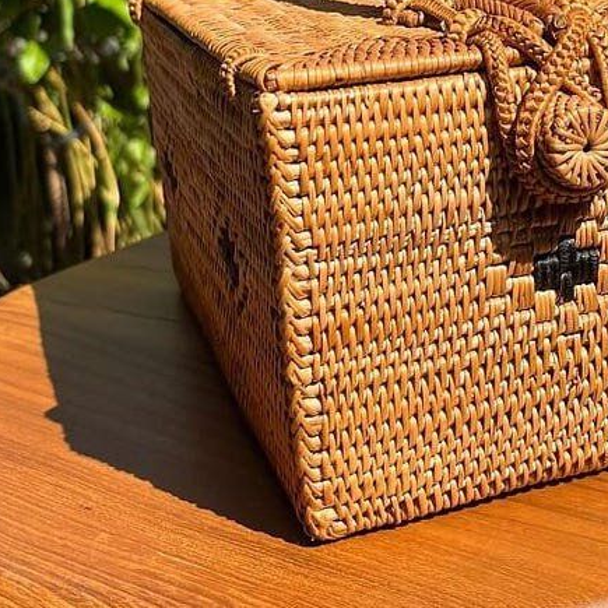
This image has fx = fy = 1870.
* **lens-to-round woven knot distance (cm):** 61
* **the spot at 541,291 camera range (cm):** 63
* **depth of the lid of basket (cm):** 61
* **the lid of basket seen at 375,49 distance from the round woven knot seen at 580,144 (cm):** 7
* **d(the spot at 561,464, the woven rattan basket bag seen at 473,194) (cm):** 10
